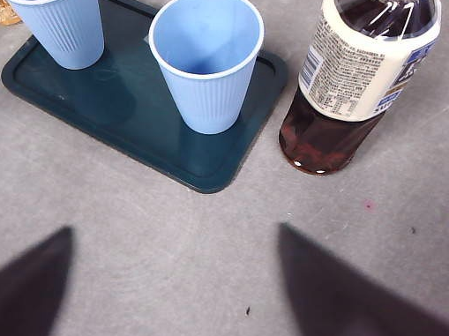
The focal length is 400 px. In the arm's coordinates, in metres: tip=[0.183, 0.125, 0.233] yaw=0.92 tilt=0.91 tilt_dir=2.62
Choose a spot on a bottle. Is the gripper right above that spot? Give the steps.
Bottle: at (377, 30)
Spot straight below the gripper: (214, 319)
Gap right in the picture ≈ 0.093 m
Gap up in the picture ≈ 0.109 m
Picture right, in the arm's axes = (cos(yaw), sin(yaw)) = (cos(0.92), sin(0.92)) = (0.606, 0.796)
Picture up, in the arm's axes = (-sin(yaw), cos(yaw)) = (-0.796, 0.606)
Move = gap right × picture right + gap up × picture up = 0.093 × (0.606, 0.796) + 0.109 × (-0.796, 0.606) = (-0.030, 0.140) m
Goal = tip + move = (0.183, 0.125) + (-0.030, 0.140) = (0.153, 0.265) m
Length of the move = √((-0.030)² + 0.140²) = 0.143 m
Lined up (within 0.02 m)? 0.143 ≥ 0.02, so no
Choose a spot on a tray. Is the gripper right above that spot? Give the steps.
Tray: at (116, 100)
Spot straight below the gripper: (214, 319)
Gap right in the picture ≈ -0.089 m
Gap up in the picture ≈ 0.199 m
Picture right, in the arm's axes = (cos(yaw), sin(yaw)) = (cos(0.92), sin(0.92)) = (0.606, 0.796)
Picture up, in the arm's axes = (-sin(yaw), cos(yaw)) = (-0.796, 0.606)
Move = gap right × picture right + gap up × picture up = -0.089 × (0.606, 0.796) + 0.199 × (-0.796, 0.606) = (-0.212, 0.050) m
Goal = tip + move = (0.183, 0.125) + (-0.212, 0.050) = (-0.029, 0.175) m
Length of the move = √((-0.212)² + 0.050²) = 0.218 m
Lined up (within 0.02 m)? 0.218 ≥ 0.02, so no
